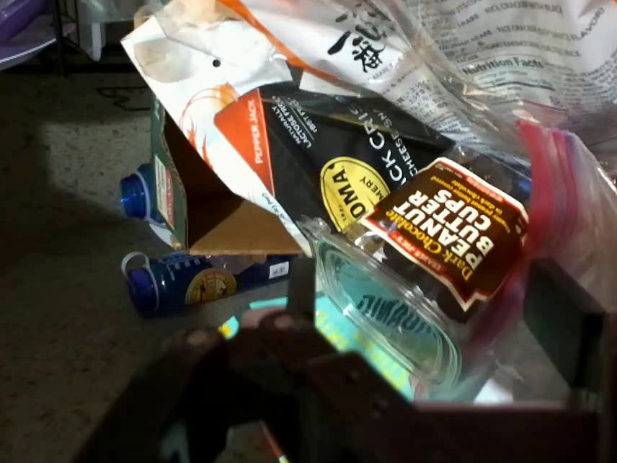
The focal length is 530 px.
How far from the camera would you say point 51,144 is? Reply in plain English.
Point 51,144 sits 40.4in from the camera.
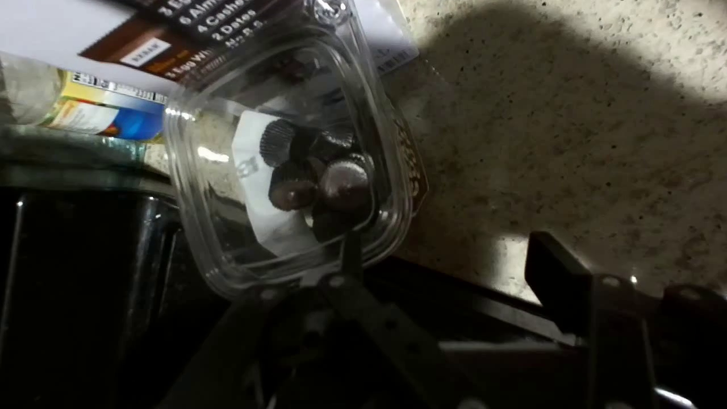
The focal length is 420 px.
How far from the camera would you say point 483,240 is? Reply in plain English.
Point 483,240 sits 11.2in from the camera.
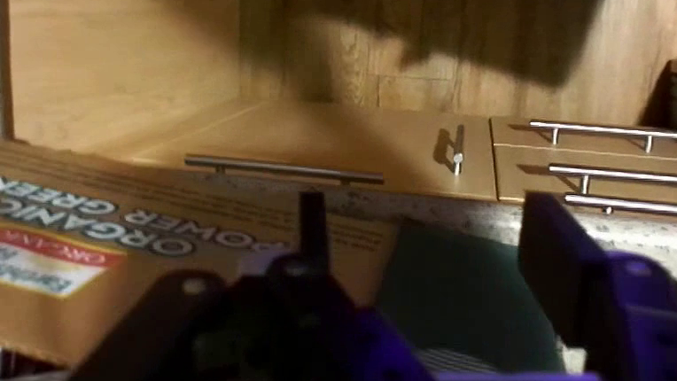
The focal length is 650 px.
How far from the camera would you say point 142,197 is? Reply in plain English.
Point 142,197 sits 19.4in from the camera.
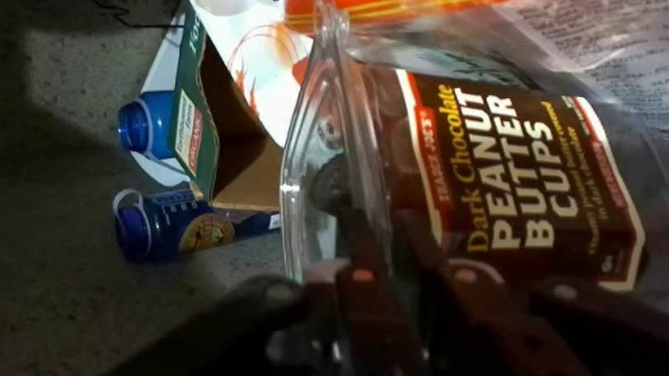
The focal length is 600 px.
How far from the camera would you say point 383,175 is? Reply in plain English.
Point 383,175 sits 7.0in from the camera.
